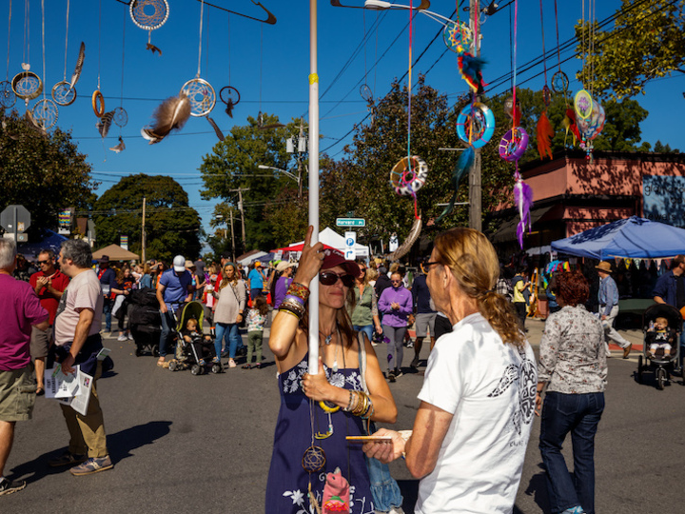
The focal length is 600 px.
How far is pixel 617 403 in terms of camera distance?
8251mm

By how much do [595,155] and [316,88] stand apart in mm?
20613

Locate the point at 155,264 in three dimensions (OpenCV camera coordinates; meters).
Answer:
(-5.08, 0.19, 16.24)

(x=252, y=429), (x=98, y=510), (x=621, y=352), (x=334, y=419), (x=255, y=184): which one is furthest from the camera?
(x=255, y=184)

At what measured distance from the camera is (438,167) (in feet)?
71.1

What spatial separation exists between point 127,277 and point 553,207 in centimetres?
1404

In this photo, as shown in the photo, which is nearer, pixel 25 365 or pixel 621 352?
pixel 25 365

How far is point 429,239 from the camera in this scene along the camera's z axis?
2680 cm

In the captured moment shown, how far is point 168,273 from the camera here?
11.6 meters

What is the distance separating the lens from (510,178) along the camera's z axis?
23.4 m

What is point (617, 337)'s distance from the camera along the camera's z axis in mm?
8038

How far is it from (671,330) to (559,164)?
1243cm

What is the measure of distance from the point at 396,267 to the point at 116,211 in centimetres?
6983

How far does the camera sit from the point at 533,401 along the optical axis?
217 cm

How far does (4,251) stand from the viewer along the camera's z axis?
4.76 metres

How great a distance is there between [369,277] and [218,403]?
13.4 ft

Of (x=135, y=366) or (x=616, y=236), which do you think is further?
(x=616, y=236)

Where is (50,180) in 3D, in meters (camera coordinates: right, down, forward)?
(-12.39, -3.25, 25.30)

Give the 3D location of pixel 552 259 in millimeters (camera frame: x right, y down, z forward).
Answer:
(7008, 79, 20259)

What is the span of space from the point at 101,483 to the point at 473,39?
31.6ft

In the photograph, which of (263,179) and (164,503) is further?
(263,179)

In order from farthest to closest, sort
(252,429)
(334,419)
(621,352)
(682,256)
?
(621,352)
(682,256)
(252,429)
(334,419)

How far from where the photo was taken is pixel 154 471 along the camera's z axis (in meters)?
5.30
